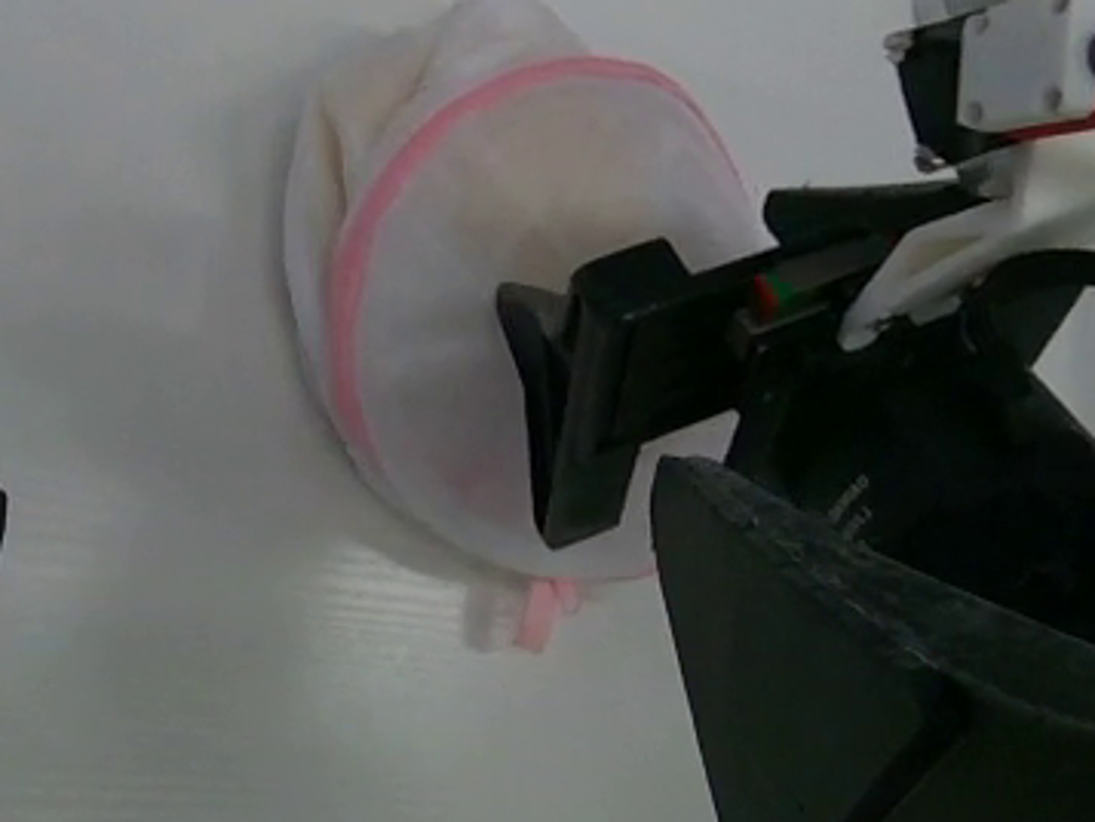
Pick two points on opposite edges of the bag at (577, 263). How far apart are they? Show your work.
Physical size ≈ 14.4 cm
Opposite edges: (336, 425), (732, 161)
Size in pixels = √((732 − 336)² + (425 − 161)²) = 476 px
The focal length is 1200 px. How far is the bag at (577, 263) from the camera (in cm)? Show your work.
Depth = focal length × physical size / size in pixels = 1200 × 14.4 / 476 = 36.3 cm
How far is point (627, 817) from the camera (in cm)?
40.2
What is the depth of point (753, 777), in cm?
11.6
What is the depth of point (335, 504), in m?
0.370
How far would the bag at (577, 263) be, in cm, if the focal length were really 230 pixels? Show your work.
Depth = focal length × physical size / size in pixels = 230 × 14.4 / 476 = 7.0 cm
